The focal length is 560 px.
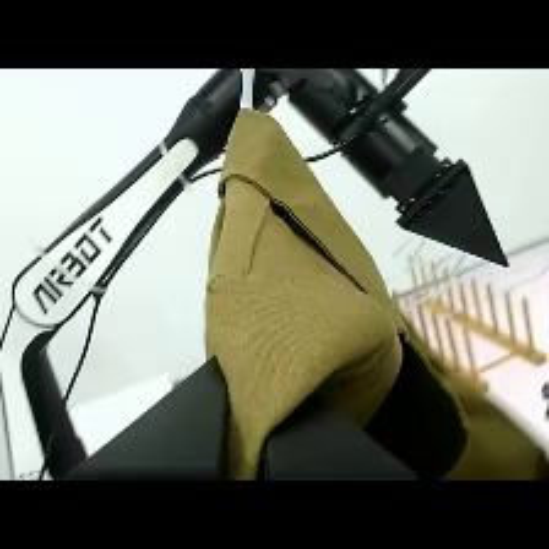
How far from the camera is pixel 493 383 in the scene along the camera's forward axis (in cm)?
84.9

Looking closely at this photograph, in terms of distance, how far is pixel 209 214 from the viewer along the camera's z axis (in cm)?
105.5
